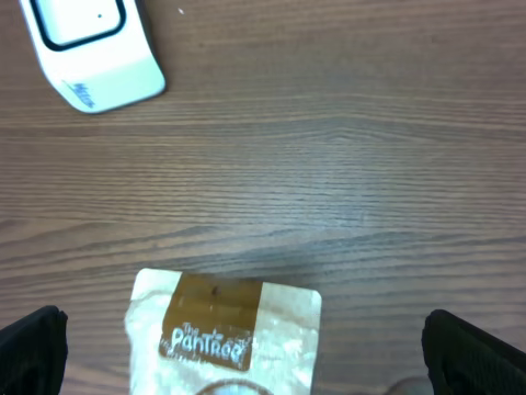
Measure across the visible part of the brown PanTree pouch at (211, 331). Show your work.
True size ≈ 14.6 cm
Endpoints: (127, 331), (318, 331)
Apparent size = 318 - 127 = 191 px
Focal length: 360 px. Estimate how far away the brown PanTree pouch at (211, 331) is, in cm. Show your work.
Depth = focal length × true size / apparent size = 360 × 14.6 / 191 = 27.5 cm
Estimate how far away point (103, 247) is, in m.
0.315
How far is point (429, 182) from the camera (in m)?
0.298
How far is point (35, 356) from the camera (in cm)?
7.8
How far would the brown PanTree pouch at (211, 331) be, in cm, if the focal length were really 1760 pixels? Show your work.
Depth = focal length × true size / apparent size = 1760 × 14.6 / 191 = 134.5 cm
